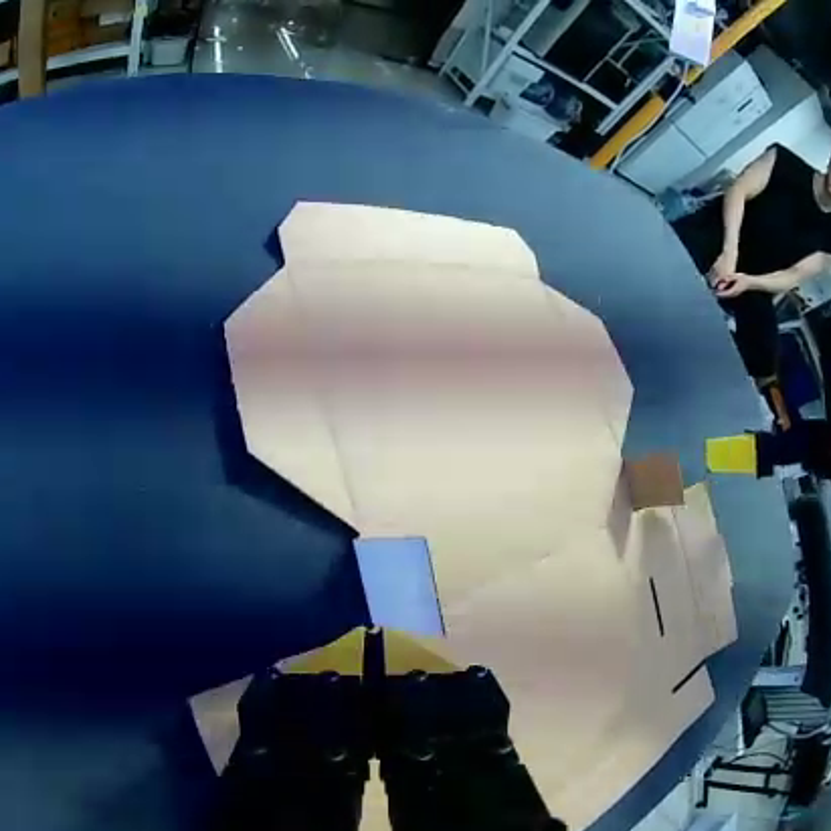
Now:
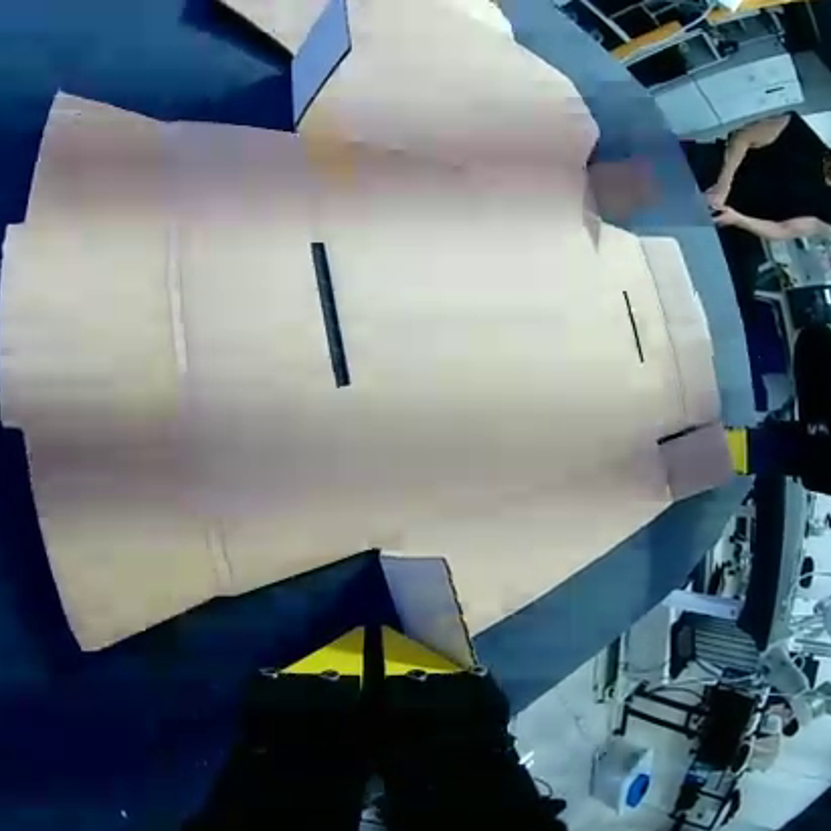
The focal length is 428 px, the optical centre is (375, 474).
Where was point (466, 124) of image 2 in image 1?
[513, 509]
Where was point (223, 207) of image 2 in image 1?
hidden
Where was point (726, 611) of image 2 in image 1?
[791, 679]
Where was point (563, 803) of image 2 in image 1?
out of view
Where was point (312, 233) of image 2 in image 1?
hidden
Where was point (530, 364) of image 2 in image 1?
[562, 720]
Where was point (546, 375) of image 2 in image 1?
[575, 718]
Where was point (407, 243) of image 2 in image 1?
hidden
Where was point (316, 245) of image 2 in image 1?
hidden
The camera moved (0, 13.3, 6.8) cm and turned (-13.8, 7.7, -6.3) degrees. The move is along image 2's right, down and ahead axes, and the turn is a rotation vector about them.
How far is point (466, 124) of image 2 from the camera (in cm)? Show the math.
Same point in image 1: (513, 509)
Lens distortion: too large to triangulate
Depth ≈ 14.3 cm
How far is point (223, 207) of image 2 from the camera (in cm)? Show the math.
Same point in image 1: hidden, so can't triangulate
Depth ≈ 9.7 cm
